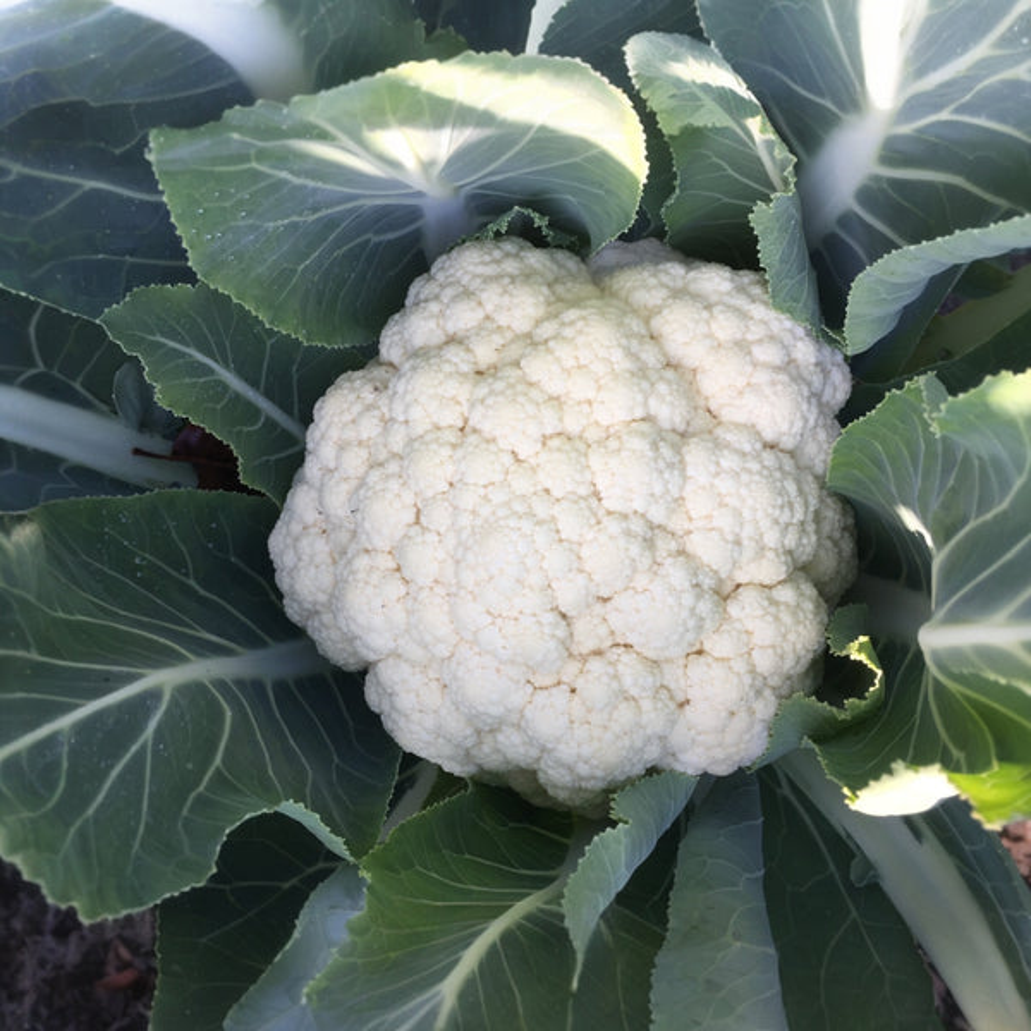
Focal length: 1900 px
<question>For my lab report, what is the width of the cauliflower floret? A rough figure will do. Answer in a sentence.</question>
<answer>In reality, the cauliflower floret is 17 centimeters wide.</answer>
